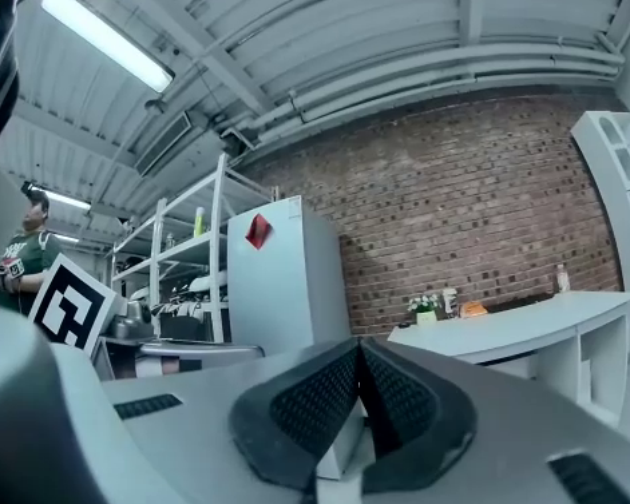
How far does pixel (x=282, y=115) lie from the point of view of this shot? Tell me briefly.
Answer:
Approximately 5.4 feet.
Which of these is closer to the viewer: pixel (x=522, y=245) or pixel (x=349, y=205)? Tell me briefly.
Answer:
Pixel (x=522, y=245) is nearer the lens.
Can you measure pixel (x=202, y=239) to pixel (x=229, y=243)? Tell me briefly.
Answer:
Looks like 0.7 feet.
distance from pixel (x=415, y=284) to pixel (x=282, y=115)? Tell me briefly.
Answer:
Straight line: 5.9 feet.
